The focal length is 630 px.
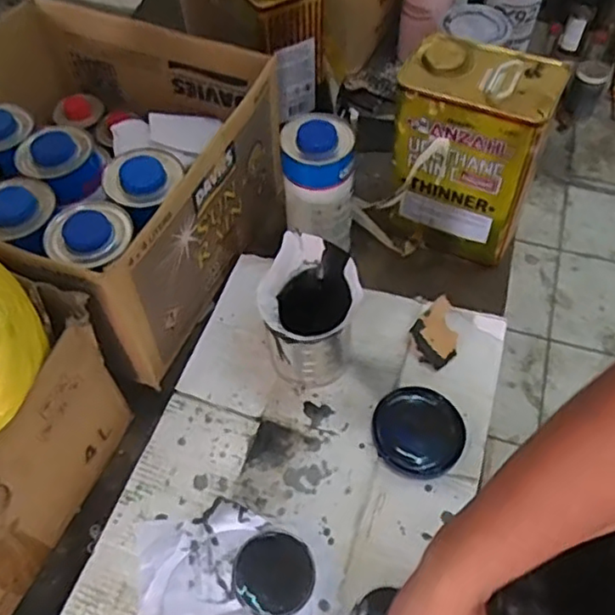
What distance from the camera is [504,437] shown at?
1.376 m

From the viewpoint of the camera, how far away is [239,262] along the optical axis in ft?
2.700

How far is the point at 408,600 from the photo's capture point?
443mm

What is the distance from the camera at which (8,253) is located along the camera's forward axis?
0.580 metres

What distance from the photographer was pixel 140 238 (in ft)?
1.945

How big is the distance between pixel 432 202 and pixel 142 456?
1.499 ft

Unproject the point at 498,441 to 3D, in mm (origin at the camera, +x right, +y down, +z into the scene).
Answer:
(417, 292, 1375)

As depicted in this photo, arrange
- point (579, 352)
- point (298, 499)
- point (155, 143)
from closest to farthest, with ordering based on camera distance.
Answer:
point (298, 499)
point (155, 143)
point (579, 352)

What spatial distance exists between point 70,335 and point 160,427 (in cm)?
19.1

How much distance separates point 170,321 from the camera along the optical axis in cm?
71.8

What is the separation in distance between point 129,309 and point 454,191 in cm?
39.9

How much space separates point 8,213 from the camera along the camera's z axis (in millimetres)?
615

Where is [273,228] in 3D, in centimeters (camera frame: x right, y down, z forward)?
(-4.9, -11.5, 91.9)

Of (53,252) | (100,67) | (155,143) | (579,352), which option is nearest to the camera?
(53,252)

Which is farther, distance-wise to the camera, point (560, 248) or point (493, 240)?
point (560, 248)

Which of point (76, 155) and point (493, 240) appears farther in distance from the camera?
point (493, 240)

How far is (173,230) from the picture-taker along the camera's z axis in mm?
645

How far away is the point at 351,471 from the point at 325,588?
120 mm

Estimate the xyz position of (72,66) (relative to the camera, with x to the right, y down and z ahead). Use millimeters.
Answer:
(-330, -339, 885)

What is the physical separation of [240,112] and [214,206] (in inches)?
4.30

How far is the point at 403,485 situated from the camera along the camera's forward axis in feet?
2.172

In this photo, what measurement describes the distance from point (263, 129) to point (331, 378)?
1.042ft

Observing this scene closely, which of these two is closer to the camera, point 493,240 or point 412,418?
point 412,418
